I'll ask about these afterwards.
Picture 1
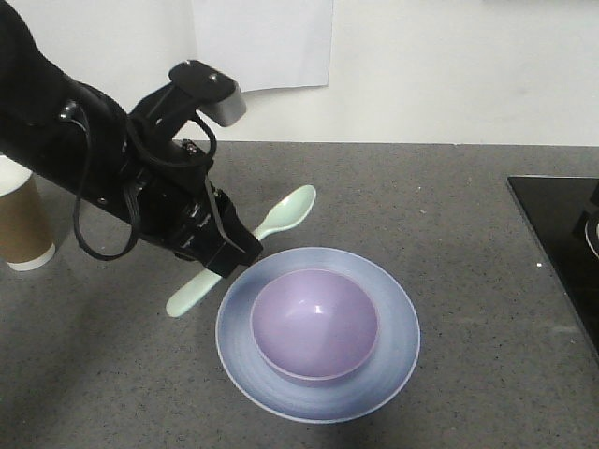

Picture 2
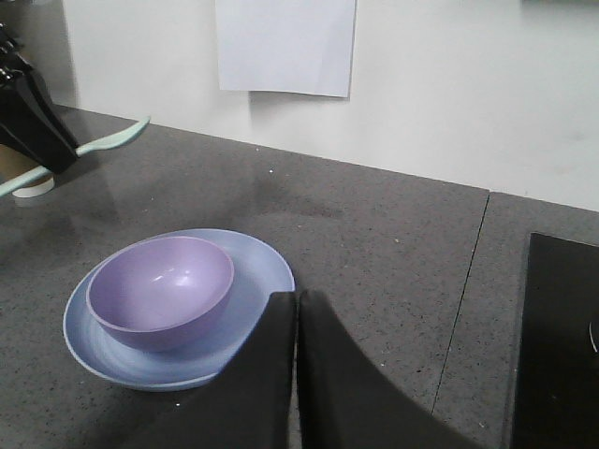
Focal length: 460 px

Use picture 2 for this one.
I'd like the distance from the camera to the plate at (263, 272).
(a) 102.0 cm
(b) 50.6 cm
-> b
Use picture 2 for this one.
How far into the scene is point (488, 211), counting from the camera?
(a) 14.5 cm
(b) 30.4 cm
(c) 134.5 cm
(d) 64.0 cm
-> d
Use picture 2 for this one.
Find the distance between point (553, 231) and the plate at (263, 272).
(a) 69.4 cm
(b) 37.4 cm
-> b
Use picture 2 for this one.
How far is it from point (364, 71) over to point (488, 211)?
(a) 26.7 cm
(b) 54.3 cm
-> a
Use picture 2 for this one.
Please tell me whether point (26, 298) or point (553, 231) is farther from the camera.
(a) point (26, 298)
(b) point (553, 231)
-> b
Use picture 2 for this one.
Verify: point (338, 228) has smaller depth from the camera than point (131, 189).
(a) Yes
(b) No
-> a
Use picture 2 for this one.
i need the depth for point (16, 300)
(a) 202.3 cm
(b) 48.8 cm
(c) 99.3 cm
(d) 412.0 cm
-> b
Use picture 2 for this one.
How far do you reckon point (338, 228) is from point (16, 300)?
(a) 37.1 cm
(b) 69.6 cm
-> a
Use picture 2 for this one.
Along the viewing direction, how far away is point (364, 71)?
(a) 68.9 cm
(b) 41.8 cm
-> a
